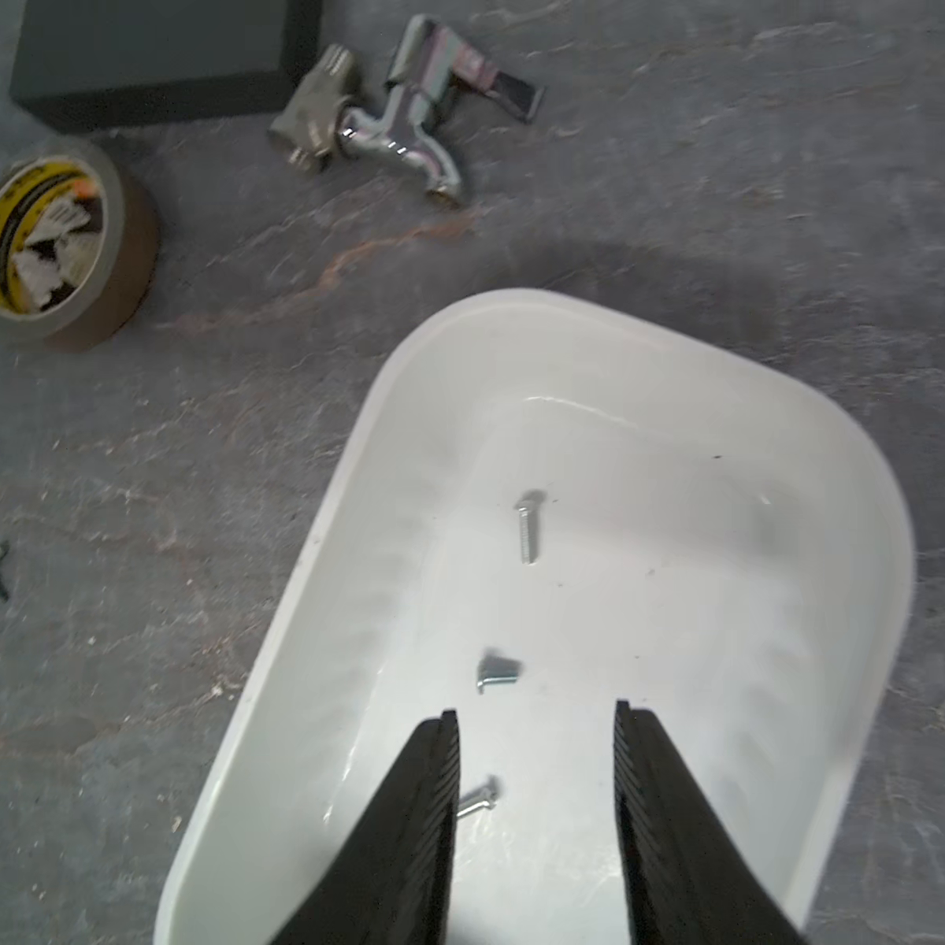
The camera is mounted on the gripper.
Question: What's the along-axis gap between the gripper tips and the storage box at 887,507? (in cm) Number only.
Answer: 5.7

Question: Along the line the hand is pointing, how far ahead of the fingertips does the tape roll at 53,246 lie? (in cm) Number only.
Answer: 23.0

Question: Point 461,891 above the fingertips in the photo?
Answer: no

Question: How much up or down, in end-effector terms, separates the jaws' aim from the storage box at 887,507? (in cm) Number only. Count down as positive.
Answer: -1.5

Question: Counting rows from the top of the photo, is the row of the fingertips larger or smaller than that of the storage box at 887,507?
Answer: larger

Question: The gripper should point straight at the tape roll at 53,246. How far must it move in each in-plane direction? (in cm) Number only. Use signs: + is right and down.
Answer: -25.6, -5.6

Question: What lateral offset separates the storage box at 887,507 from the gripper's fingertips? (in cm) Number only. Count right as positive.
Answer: 9.1

